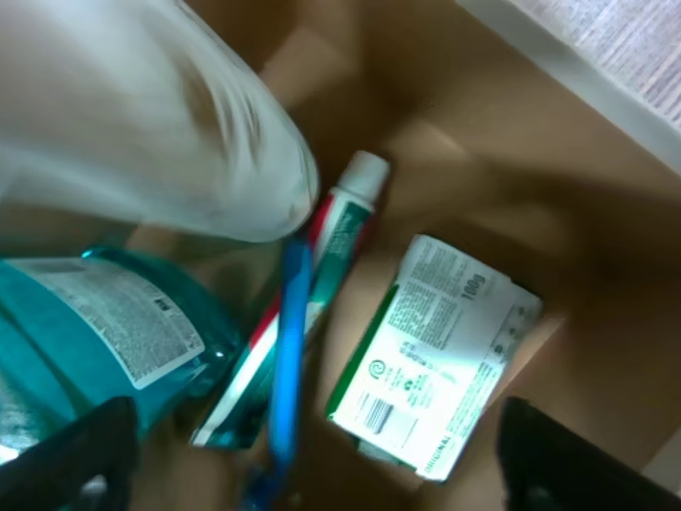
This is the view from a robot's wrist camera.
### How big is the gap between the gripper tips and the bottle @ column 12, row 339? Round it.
3 in

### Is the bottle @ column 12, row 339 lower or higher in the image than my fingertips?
higher

